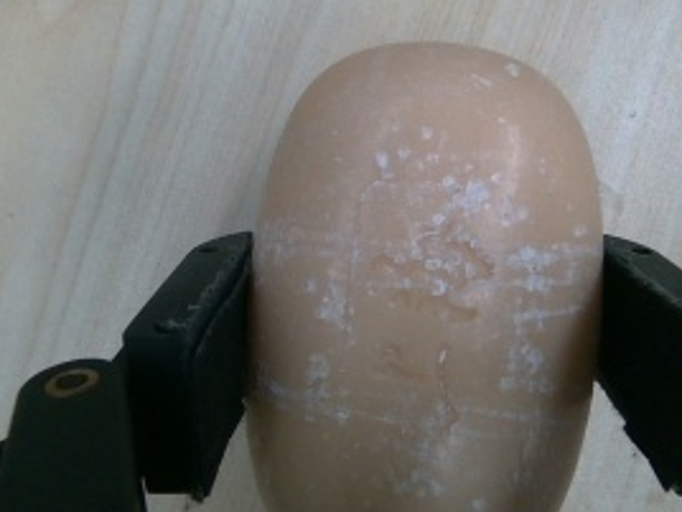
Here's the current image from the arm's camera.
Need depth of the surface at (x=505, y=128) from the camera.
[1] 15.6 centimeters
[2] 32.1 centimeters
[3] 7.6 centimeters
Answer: 3
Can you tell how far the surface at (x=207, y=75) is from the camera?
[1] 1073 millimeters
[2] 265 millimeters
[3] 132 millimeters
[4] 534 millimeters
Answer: 3
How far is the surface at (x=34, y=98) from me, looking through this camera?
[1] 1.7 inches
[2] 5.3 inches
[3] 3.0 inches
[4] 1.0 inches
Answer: 2
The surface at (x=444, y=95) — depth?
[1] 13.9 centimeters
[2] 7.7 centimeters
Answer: 2
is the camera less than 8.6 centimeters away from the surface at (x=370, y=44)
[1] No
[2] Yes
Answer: 1
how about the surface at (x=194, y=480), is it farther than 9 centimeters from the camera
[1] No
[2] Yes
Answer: 1
